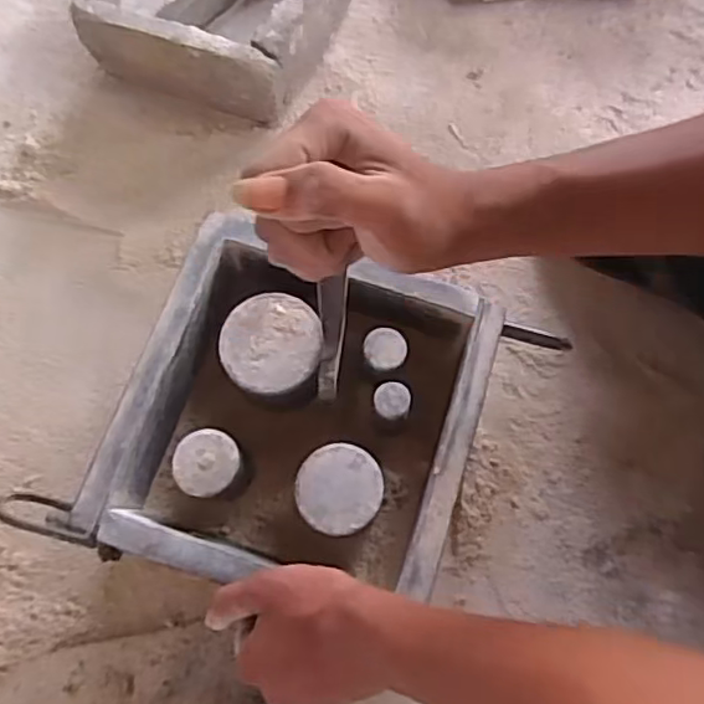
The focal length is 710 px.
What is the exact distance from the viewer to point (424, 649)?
36.9 centimetres

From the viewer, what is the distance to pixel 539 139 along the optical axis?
2.287 ft

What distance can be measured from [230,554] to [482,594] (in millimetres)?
219

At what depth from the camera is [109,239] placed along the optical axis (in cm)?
66.4

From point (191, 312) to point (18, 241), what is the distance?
0.835 feet

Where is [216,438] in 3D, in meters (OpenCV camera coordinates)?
(-0.091, 0.056, 0.498)

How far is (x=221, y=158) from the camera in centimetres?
68.2

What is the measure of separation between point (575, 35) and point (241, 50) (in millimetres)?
367

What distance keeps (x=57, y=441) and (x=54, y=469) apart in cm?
2.3

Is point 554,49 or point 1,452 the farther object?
point 554,49

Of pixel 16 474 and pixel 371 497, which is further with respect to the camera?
pixel 16 474

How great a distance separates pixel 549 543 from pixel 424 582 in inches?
6.76

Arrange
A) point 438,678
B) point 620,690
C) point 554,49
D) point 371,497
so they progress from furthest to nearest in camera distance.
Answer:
1. point 554,49
2. point 371,497
3. point 438,678
4. point 620,690

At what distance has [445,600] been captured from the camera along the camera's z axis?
0.583 metres

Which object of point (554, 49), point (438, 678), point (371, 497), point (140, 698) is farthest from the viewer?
point (554, 49)

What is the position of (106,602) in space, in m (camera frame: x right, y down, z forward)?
(-0.190, 0.191, 0.594)

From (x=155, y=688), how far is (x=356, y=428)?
0.241 m

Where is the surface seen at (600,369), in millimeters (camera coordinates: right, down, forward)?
(224, 13, 628)

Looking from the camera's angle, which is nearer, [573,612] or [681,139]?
[681,139]

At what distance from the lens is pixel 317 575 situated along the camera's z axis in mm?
453

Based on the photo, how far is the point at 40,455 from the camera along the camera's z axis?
24.34 inches

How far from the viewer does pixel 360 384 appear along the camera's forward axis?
0.571 metres

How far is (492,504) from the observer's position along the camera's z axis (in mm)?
599
